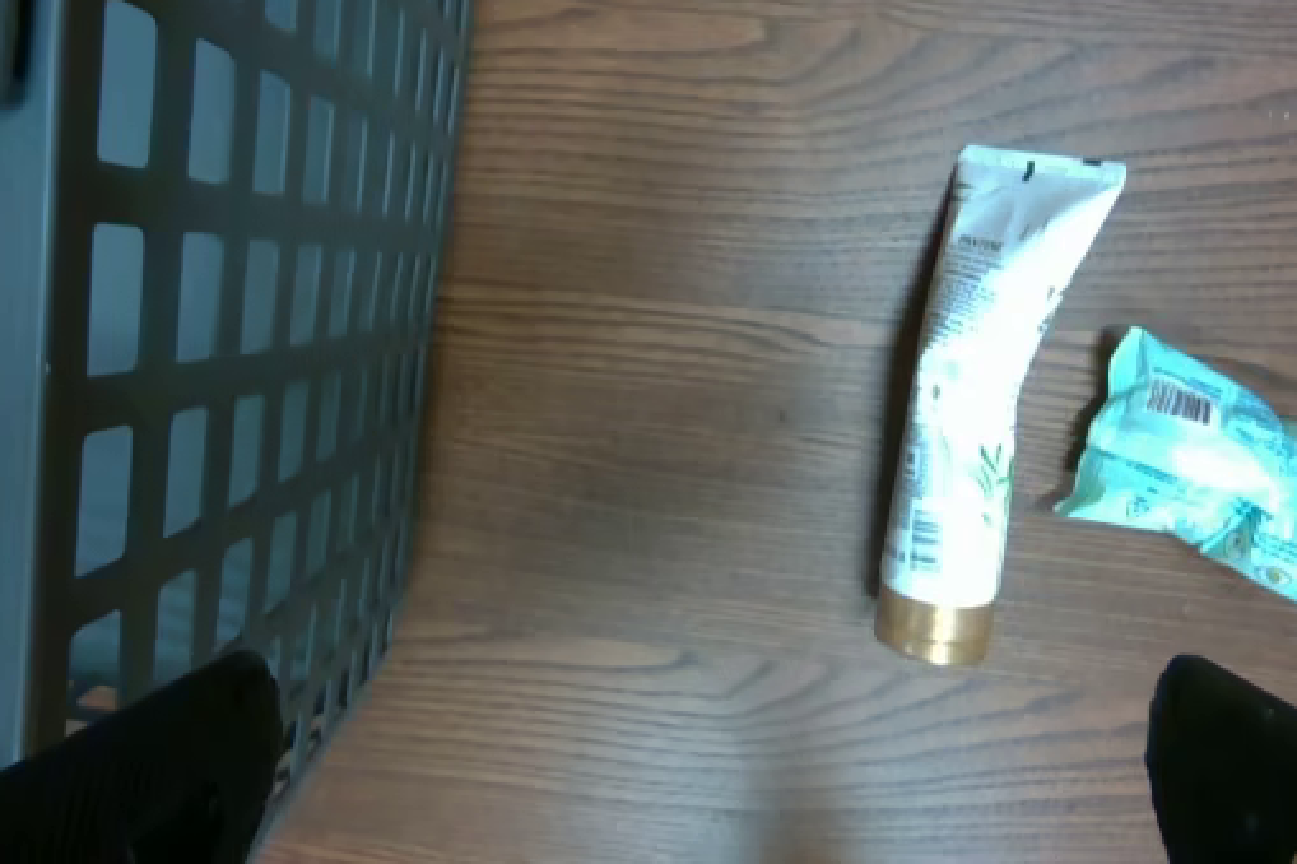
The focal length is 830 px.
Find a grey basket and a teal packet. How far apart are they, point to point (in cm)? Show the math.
Grey basket: at (164, 268), depth ≈ 15.2 cm
Teal packet: at (1211, 472), depth ≈ 32.2 cm
Difference across the image ≈ 30.4 cm
Depth difference = 32.2 − 15.2 = 17.0 cm
Straight-line distance = √(difference across the image² + depth difference²) = √(30.4² + 17.0²) = 34.8 cm
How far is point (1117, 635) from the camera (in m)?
0.38
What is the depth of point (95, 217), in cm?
13.0
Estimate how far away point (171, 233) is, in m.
0.15
